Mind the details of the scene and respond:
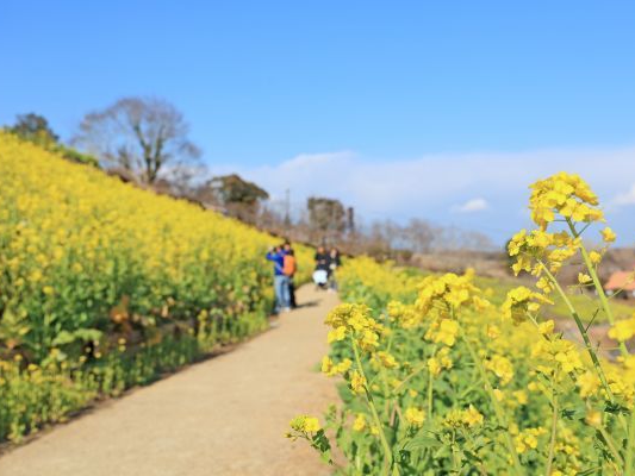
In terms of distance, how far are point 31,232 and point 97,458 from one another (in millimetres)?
3578

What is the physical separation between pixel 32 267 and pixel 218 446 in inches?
128

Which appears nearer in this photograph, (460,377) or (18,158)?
(460,377)

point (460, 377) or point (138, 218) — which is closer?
point (460, 377)

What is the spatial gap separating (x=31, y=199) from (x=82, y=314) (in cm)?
412

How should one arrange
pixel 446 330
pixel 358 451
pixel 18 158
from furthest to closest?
pixel 18 158
pixel 358 451
pixel 446 330

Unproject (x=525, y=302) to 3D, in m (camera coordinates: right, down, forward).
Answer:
(0.56, 0.18, 1.68)

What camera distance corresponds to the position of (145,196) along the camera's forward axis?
20.5 meters

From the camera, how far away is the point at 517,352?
7.57m

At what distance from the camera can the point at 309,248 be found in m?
32.7

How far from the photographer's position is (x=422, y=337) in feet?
18.0

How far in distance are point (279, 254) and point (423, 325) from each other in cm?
795

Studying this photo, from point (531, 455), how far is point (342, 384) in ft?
7.15

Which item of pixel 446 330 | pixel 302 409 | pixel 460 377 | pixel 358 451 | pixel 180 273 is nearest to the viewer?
pixel 446 330

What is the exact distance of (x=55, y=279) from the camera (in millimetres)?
6532

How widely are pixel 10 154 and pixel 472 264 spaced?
70.7ft

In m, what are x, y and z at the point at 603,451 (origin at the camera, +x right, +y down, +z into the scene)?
(0.83, 0.62, 1.82)

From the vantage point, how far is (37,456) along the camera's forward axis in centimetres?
472

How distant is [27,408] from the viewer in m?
5.61

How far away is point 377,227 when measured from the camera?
3894 cm

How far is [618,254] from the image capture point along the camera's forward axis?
114 ft

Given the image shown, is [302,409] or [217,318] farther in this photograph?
[217,318]

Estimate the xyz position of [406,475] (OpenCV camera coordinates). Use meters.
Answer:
(0.38, 1.00, 2.63)
